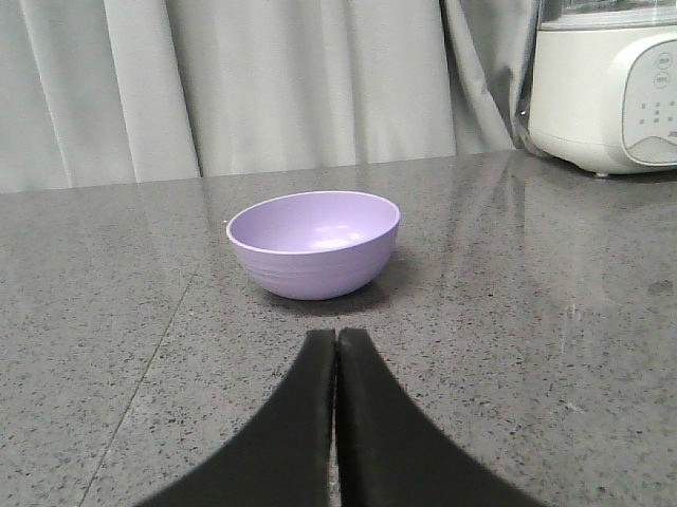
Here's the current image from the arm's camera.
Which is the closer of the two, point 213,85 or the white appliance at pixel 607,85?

the white appliance at pixel 607,85

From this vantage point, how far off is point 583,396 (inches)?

11.2 inches

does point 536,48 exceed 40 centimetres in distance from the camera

yes

